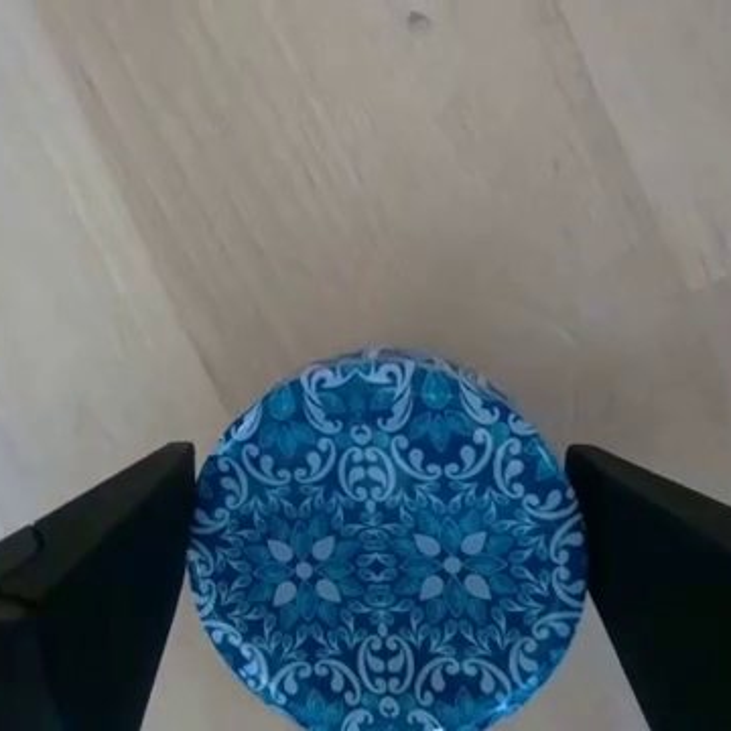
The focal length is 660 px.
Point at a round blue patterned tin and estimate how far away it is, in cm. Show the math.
Position in the image: (380, 537)
Opposite edges: (189, 540), (583, 540)
Size in pixels = 583 - 189 = 394 px
Actual size ≈ 5.7 cm
Depth = focal length · actual size / size in pixels = 660 · 5.7 / 394 = 9.5 cm
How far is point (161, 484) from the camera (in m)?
0.088
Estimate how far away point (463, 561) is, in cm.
9.5
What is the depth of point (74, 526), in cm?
7.4
